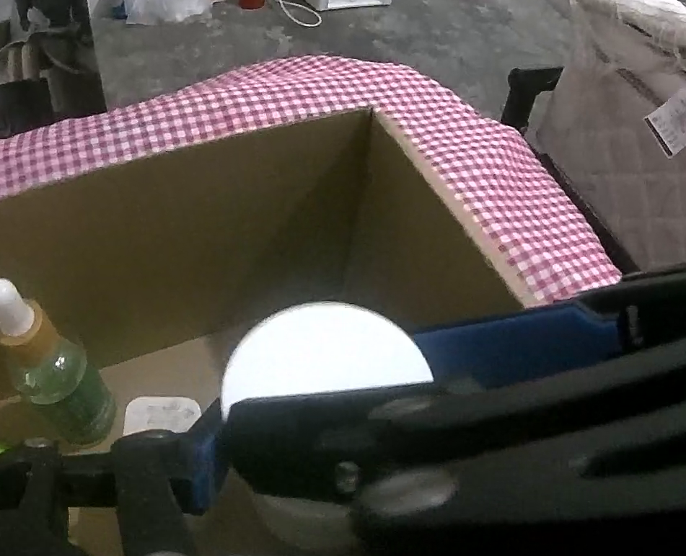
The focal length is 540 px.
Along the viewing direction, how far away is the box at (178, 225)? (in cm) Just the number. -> 21.1
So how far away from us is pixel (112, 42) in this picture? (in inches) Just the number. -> 51.0
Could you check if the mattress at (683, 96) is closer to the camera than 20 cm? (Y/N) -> N
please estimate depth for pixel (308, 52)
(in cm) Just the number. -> 132.4
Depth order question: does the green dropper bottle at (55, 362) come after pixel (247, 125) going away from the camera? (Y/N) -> N
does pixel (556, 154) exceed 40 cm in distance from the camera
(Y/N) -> Y
